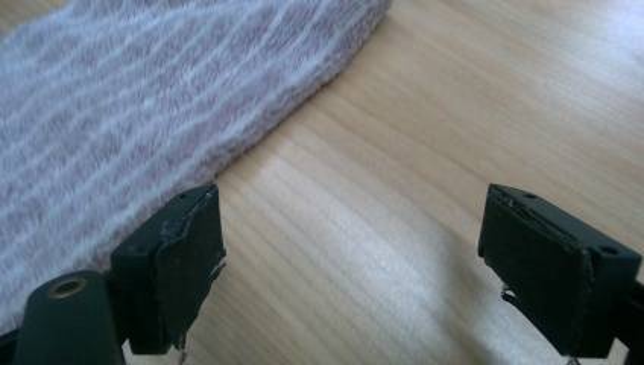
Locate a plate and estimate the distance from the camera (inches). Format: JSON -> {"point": null, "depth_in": null}
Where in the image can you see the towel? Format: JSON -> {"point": [154, 114]}
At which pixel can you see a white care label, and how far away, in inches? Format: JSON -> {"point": null, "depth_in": null}
